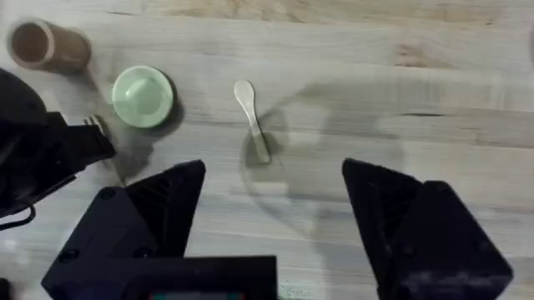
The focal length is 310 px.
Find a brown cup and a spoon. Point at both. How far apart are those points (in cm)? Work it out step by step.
Brown cup: pixel (45, 46), depth: about 37.9 cm
Spoon: pixel (253, 119), depth: about 39.6 cm
Gap in the image plane: about 27.3 cm
Depth gap = 39.6 - 37.9 = 1.7 cm
Distance = sqrt(gap in the image plane^2 + depth gap^2) = sqrt(27.3^2 + 1.7^2) = 27.4 cm
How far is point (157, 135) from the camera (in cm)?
40.7
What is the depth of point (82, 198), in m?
0.422
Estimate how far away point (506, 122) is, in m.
0.382
